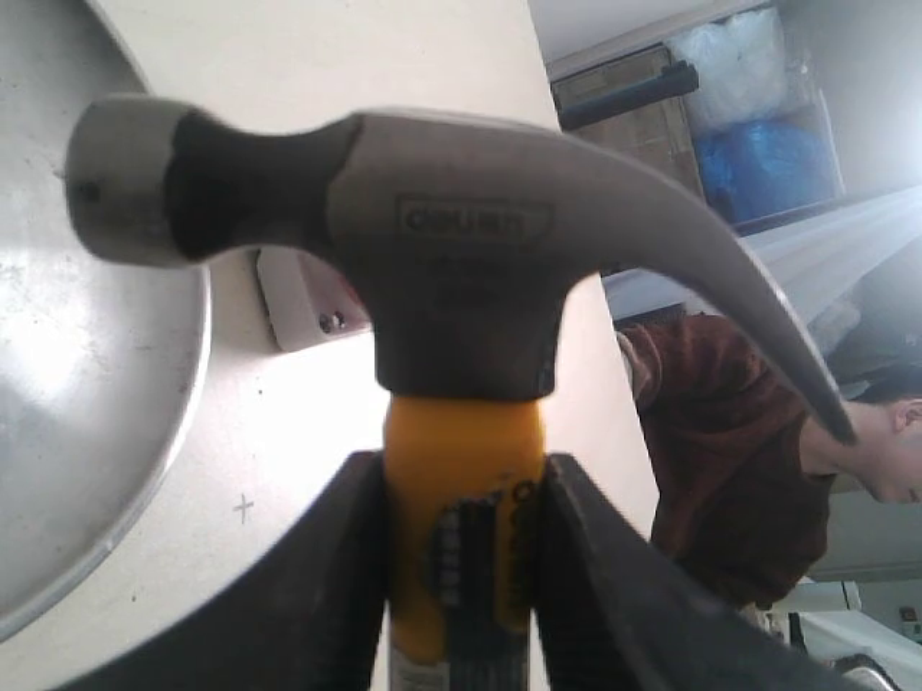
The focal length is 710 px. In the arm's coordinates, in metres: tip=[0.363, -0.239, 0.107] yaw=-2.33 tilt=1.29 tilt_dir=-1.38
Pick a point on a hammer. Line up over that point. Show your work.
Hammer: at (448, 245)
Spot straight below the gripper: (14, 566)
Error right in the image ≈ -0.046 m (measured in the arm's xy plane; from this camera angle, the point appears right of the landing spot)
Error up in the image ≈ 0.017 m
Image right, in the arm's axes = (cos(yaw), sin(yaw)) = (cos(-2.33), sin(-2.33)) = (-0.688, -0.725)
Image up, in the arm's axes = (-sin(yaw), cos(yaw)) = (0.725, -0.688)
Move = error right * image right + error up * image up = -0.046 * (-0.688, -0.725) + 0.017 * (0.725, -0.688) = (0.044, 0.022) m
New position = tip + move = (0.363, -0.239) + (0.044, 0.022) = (0.407, -0.217) m
Distance to move = sqrt(0.044^2 + 0.022^2) = 0.049 m
Lined up already (within 0.02 m)? 0.049 >= 0.02, so no
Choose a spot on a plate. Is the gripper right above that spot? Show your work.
Plate: at (87, 434)
Spot straight below the gripper: (14, 566)
Error right in the image ≈ 0.012 m
Error up in the image ≈ 0.036 m
Image right, in the arm's axes = (cos(yaw), sin(yaw)) = (cos(-2.33), sin(-2.33)) = (-0.688, -0.725)
Image up, in the arm's axes = (-sin(yaw), cos(yaw)) = (0.725, -0.688)
Move = error right * image right + error up * image up = 0.012 * (-0.688, -0.725) + 0.036 * (0.725, -0.688) = (0.018, -0.033) m
New position = tip + move = (0.363, -0.239) + (0.018, -0.033) = (0.381, -0.272) m
Distance to move = sqrt(0.018^2 + (-0.033)^2) = 0.038 m
Lined up (within 0.02 m)? 0.038 >= 0.02, so no
